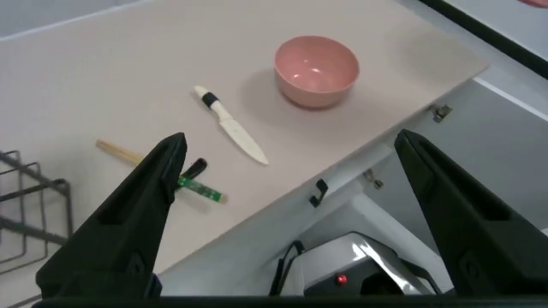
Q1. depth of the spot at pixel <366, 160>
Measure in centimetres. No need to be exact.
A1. 88 centimetres

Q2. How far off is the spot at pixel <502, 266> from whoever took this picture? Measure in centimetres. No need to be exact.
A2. 7 centimetres

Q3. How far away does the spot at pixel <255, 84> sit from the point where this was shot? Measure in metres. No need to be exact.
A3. 0.54 metres

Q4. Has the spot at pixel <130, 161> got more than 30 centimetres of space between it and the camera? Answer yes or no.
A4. Yes

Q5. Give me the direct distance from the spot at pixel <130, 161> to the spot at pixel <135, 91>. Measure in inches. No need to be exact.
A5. 6 inches

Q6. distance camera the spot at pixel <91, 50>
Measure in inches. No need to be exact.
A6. 23 inches

